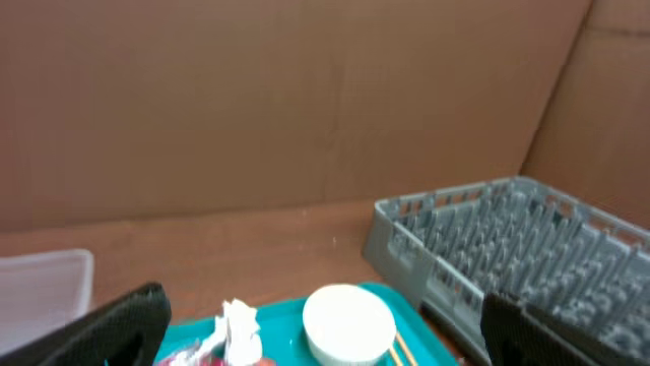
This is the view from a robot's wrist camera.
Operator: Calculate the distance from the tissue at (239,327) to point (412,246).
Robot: Roughly 29.2 cm.
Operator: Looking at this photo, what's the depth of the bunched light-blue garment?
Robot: Not in view.
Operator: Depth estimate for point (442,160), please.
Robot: Roughly 88.1 cm.
